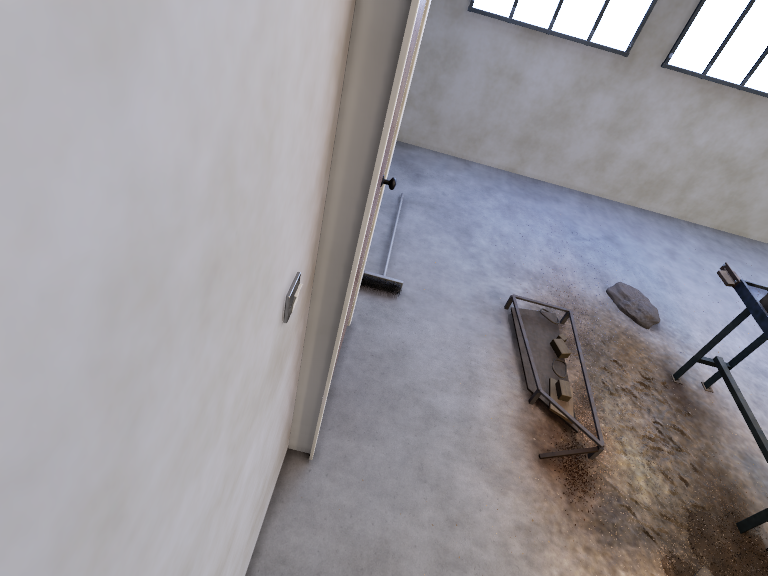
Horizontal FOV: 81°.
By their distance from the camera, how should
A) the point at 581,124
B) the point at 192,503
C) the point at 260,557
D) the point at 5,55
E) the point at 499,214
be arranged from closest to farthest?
the point at 5,55
the point at 192,503
the point at 260,557
the point at 499,214
the point at 581,124

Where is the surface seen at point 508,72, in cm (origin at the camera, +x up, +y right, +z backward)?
(197.4, 114.1, -409.8)

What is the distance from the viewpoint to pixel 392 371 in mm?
2481

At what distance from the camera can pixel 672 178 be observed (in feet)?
14.801

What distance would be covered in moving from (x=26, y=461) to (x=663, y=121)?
5.102 metres

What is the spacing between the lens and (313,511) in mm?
1866

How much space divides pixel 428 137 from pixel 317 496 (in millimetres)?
3705

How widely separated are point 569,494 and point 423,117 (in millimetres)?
3591

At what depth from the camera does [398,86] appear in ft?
3.008

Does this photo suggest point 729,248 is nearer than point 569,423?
No

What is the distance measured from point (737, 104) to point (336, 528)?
15.673ft

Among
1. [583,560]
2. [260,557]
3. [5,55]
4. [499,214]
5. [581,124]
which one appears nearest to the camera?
[5,55]

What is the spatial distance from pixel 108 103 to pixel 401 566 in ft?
6.479

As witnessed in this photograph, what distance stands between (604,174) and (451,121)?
1668 millimetres

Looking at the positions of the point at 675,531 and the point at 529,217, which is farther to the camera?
the point at 529,217

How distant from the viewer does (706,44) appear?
3.737m

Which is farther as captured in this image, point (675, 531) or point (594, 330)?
point (594, 330)

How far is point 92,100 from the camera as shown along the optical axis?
235 millimetres

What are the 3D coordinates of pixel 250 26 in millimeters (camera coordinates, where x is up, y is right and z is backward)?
(239, -122, -409)

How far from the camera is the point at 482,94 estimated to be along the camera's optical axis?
4.254 m

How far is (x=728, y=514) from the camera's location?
7.487ft

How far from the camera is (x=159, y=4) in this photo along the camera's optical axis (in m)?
0.269

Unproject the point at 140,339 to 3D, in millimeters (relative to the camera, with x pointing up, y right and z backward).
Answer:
(-41, -194, -357)
